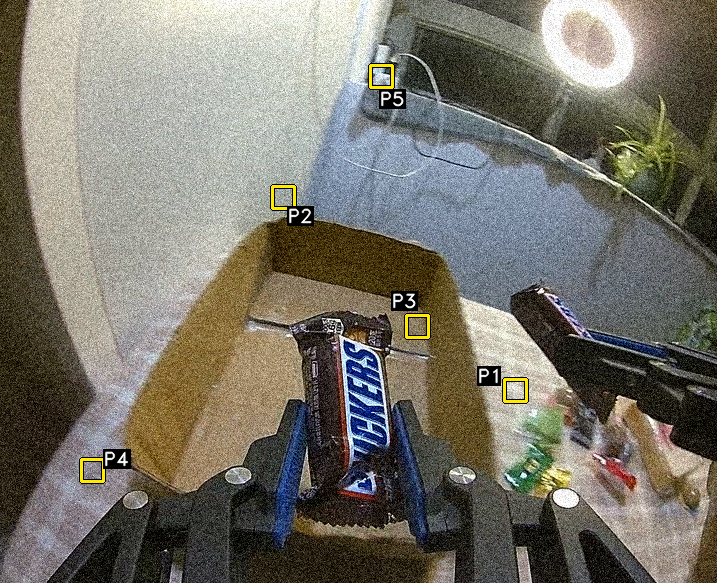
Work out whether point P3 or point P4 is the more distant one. point P3
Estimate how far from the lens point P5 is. about 67.4 cm
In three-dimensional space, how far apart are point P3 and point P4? about 26.8 cm
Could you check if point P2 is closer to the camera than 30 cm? no
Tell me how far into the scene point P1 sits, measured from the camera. about 26.8 cm
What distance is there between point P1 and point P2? about 40.6 cm
